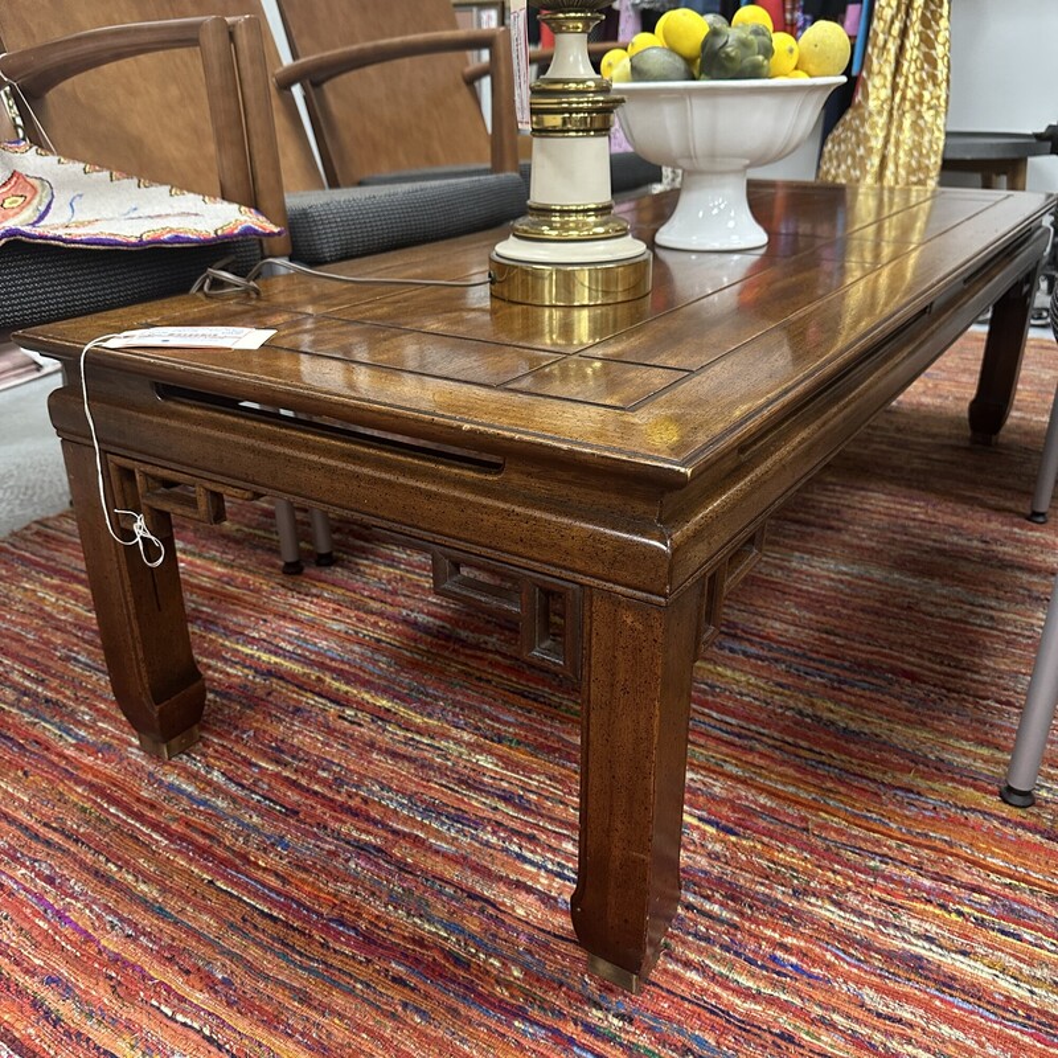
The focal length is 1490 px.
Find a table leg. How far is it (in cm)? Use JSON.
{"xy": [634, 776], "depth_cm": 98.4}
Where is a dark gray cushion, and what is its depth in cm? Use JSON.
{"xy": [619, 172], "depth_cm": 223.5}
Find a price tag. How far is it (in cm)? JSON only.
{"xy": [191, 337], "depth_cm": 107.6}
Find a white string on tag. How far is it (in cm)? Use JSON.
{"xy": [136, 516], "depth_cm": 116.0}
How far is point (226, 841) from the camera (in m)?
1.21
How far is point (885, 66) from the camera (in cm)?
284.2
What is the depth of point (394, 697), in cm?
139.4
